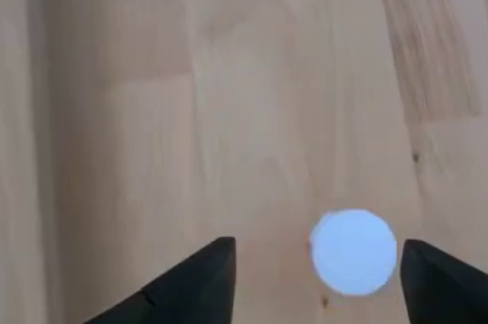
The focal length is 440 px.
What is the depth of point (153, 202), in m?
0.20
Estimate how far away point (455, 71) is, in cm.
20.3
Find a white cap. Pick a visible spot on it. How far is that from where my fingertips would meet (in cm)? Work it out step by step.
Where the fingertips would meet: at (321, 262), depth ≈ 11.0 cm
White cap: at (353, 244), depth ≈ 13.7 cm
Ahead = object depth - fingertip depth = 13.7 - 11.0 = 2.7 cm
Right of the fingertips ≈ 1.3 cm
Down from the fingertips ≈ -0.1 cm
Straight-line distance = sqrt(ahead^2 + right^2 + down^2) = sqrt(2.7^2 + 1.3^2 + (-0.1)^2) = 3.0 cm
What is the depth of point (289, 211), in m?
0.20
